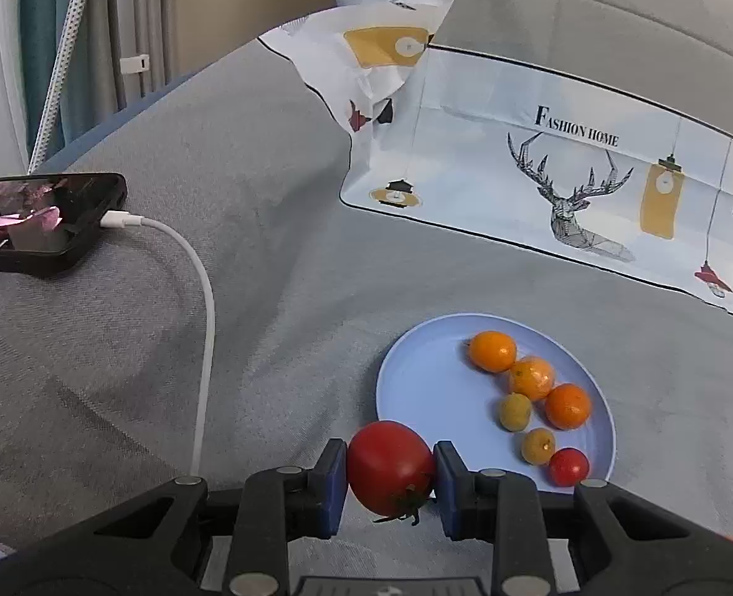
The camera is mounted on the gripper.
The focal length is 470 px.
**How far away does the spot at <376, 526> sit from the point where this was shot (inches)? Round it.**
Depth: 11 inches.

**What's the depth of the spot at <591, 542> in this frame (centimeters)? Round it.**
7 centimeters, roughly.

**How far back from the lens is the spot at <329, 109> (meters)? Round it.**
Approximately 0.47 meters.

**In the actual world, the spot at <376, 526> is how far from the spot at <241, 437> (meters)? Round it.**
0.11 meters

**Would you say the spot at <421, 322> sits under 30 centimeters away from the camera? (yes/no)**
No

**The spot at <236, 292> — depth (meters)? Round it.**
Close to 0.31 meters.

